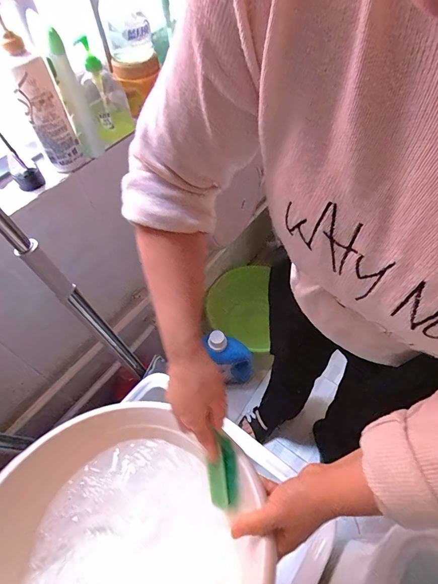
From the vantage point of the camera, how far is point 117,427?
1.543 feet

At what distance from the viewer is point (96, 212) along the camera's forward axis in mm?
733

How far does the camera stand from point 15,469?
15.47 inches

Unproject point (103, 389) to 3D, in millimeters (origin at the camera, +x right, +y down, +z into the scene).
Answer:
(-325, 274, 935)

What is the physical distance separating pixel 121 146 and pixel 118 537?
0.667 metres

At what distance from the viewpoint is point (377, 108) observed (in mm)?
188

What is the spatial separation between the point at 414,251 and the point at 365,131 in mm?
83

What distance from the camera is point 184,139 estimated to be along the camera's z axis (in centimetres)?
29.4

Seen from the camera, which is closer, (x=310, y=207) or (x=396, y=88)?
(x=396, y=88)

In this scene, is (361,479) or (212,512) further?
(212,512)

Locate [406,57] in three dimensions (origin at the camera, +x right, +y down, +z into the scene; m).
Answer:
(0.095, -0.119, 0.168)

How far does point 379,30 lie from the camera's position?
167 mm

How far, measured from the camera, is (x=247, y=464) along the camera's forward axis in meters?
0.400

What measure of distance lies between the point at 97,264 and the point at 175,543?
605 mm

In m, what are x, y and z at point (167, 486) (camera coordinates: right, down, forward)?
(-0.071, 0.271, 0.464)

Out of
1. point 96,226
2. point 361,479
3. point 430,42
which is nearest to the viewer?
point 430,42

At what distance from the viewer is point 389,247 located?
0.231 metres

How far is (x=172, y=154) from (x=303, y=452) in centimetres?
110.4

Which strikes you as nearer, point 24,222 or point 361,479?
point 361,479

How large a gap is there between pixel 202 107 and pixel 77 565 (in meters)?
0.527

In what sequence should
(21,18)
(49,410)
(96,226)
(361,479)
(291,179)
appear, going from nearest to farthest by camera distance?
1. (291,179)
2. (361,479)
3. (21,18)
4. (96,226)
5. (49,410)

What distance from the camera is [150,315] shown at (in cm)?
101.6

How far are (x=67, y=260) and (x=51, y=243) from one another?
0.069 m
